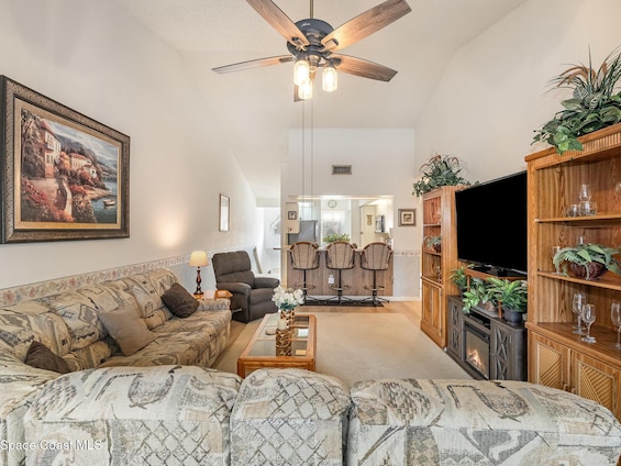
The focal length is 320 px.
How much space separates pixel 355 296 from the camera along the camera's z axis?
6.25m

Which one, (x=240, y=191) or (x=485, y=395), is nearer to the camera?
(x=485, y=395)

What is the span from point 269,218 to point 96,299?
338 inches

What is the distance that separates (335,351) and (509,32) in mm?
3795

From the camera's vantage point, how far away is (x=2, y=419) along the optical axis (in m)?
0.79

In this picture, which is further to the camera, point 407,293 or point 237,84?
point 407,293

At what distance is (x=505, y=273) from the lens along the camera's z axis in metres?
2.99

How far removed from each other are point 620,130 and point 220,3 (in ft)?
11.0

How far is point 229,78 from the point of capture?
479cm

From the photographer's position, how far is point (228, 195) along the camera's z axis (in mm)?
6824

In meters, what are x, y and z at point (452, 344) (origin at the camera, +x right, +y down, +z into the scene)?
(1.52, 1.20, 3.42)

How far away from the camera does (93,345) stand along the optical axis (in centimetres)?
230

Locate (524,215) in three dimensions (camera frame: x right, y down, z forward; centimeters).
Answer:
(170, -14, 253)

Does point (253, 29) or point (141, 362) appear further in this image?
point (253, 29)

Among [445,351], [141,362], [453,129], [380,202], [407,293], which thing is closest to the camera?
[141,362]

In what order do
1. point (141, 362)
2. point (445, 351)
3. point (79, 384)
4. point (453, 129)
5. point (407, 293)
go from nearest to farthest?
point (79, 384) < point (141, 362) < point (445, 351) < point (453, 129) < point (407, 293)

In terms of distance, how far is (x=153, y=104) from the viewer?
3.75 metres

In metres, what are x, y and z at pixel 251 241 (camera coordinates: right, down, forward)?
(-1.71, 0.24, 9.10)

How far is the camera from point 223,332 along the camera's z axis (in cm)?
340

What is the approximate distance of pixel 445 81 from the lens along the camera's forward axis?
4.75m

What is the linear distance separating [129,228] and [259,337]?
1801mm

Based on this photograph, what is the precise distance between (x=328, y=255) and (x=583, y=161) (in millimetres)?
4123

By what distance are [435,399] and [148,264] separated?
3.65m
